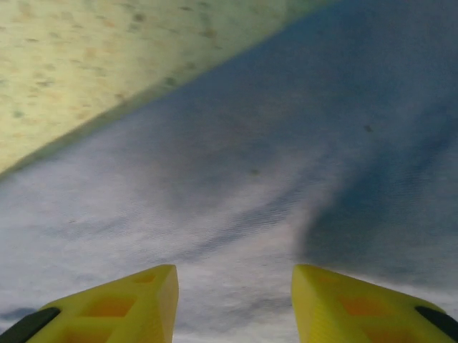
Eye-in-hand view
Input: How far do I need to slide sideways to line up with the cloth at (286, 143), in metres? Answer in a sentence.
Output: For the fingers to line up with the cloth at (286, 143), the hand should shift 0.016 metres right.
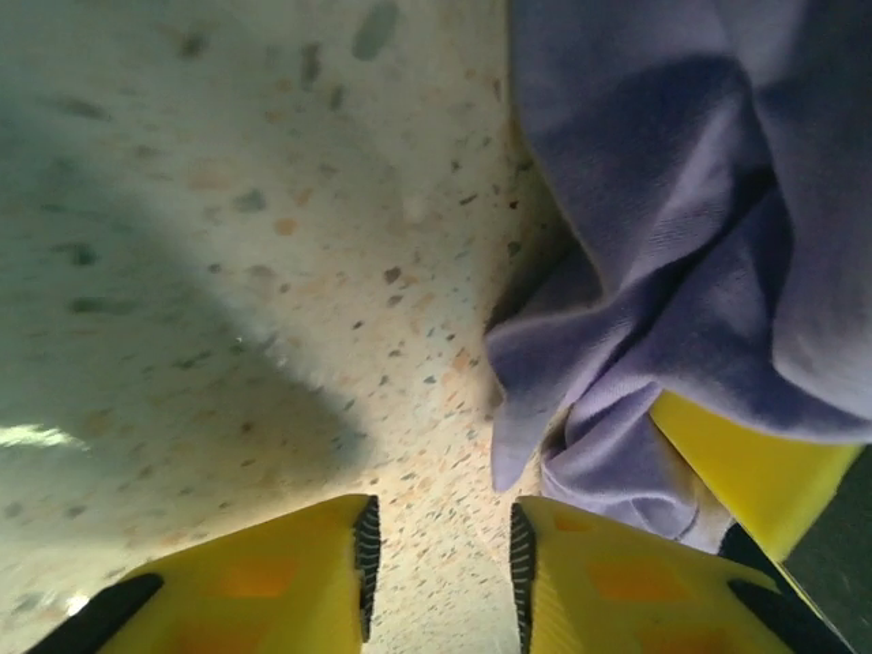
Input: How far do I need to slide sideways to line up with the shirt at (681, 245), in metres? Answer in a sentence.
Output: For the fingers to line up with the shirt at (681, 245), the hand should shift 0.041 metres right.
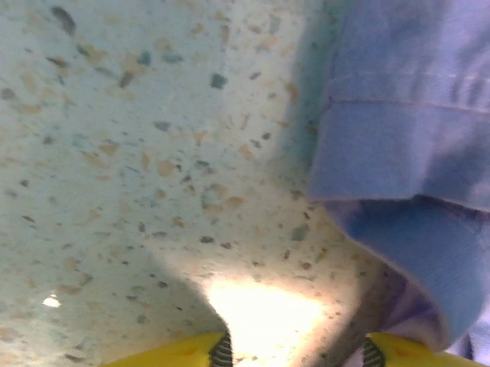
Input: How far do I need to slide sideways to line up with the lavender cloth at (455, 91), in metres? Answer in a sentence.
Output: For the fingers to line up with the lavender cloth at (455, 91), the hand should shift 0.033 metres right.
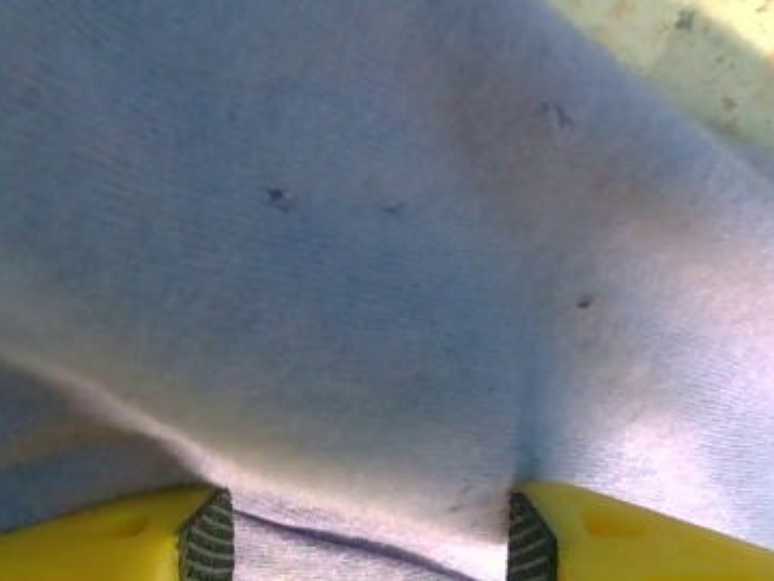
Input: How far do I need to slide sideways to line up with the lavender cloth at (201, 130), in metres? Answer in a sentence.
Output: For the fingers to line up with the lavender cloth at (201, 130), the hand should shift 0.013 metres left.
